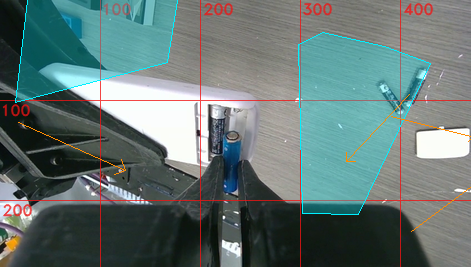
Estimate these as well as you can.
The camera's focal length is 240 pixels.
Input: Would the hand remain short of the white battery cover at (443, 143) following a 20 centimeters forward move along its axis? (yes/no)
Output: no
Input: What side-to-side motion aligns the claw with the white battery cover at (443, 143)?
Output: 24.6 centimeters to the right
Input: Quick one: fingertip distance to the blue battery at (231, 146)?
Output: 2.2 centimeters
